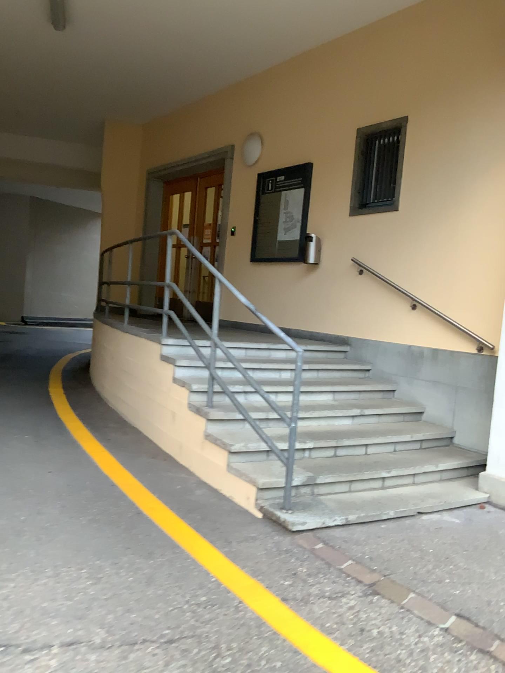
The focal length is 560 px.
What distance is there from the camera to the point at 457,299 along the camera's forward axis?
4.66 metres

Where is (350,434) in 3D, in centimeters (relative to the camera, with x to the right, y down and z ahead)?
(78, 83, 445)

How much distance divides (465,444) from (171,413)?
8.03ft

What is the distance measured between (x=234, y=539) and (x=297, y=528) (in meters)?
0.39

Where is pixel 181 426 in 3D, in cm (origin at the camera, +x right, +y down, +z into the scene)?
(-53, 73, 421)

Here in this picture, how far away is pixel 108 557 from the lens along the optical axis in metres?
2.73

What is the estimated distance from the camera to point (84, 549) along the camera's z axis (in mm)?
2789

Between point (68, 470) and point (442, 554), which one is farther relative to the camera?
point (68, 470)

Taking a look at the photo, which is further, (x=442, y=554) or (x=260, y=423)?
(x=260, y=423)

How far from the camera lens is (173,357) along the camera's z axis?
4.83 metres

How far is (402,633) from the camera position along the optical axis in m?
2.39

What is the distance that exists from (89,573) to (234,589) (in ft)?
2.20

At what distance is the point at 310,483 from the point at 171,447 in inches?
46.4

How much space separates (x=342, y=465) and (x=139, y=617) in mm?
2041

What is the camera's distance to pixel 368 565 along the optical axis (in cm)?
292

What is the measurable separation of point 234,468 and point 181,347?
1496mm

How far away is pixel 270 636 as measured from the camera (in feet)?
7.52

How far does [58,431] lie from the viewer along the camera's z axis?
15.4 ft

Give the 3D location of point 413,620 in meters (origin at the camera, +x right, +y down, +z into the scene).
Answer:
(0.72, 1.29, 2.48)

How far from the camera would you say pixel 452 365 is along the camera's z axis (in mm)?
4785
